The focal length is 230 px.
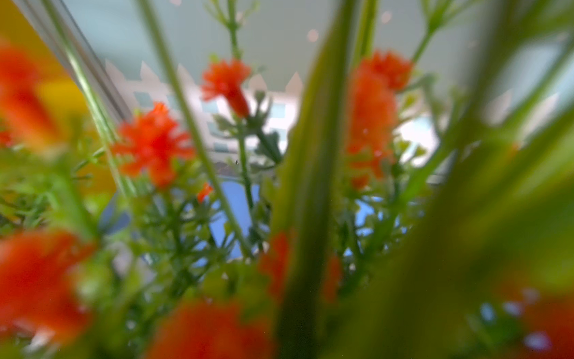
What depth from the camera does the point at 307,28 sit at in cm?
28.3

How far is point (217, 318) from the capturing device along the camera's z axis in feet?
0.225

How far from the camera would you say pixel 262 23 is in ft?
0.931

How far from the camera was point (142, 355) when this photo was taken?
6.9 cm

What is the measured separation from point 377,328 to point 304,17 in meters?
0.307

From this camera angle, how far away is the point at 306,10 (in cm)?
26.7

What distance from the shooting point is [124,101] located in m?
0.413

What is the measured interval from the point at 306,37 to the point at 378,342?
0.312m

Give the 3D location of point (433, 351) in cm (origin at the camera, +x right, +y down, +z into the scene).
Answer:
(2.9, 3.1, 4.7)

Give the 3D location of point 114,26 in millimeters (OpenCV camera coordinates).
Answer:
(-248, -206, 315)

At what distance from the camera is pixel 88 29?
324 millimetres

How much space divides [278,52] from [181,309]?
12.33 inches

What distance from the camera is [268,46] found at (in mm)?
305

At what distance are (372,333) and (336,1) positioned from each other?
30.3cm

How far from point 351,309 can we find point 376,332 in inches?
0.93

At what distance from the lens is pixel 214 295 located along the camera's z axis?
0.278 ft

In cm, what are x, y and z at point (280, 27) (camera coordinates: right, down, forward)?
(-0.8, -18.6, 28.5)
